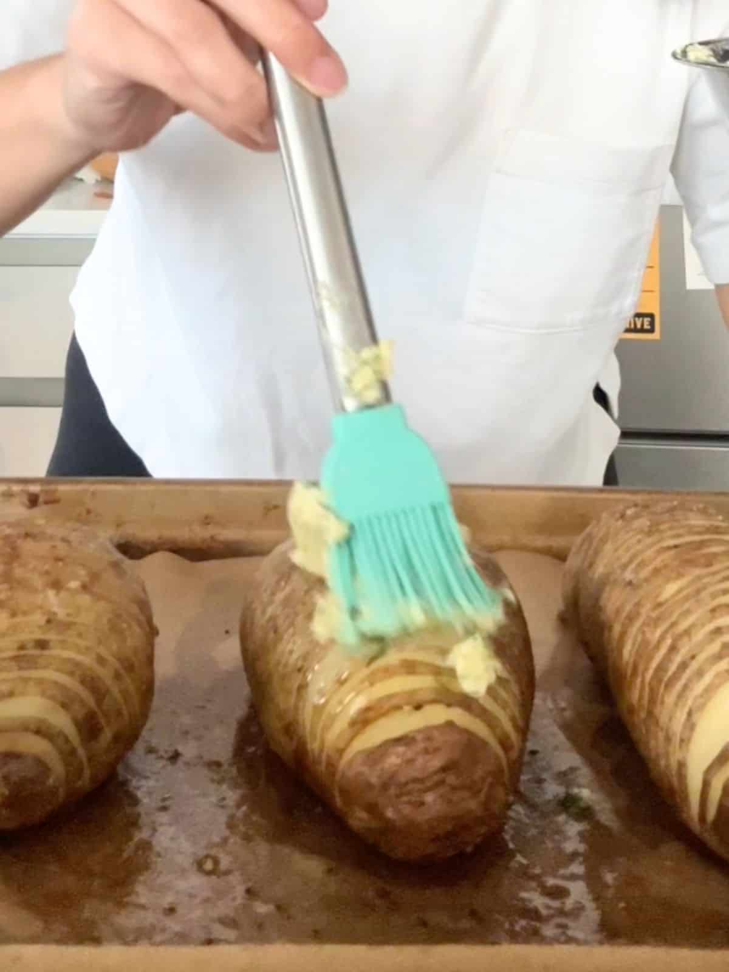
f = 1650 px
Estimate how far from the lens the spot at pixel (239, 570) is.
0.626 metres
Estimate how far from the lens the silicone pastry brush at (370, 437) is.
0.437 metres
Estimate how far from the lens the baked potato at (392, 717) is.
0.465 metres
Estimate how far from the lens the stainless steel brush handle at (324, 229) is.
0.443 metres
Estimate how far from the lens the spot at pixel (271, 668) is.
0.509 metres
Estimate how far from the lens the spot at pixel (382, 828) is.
0.466 metres
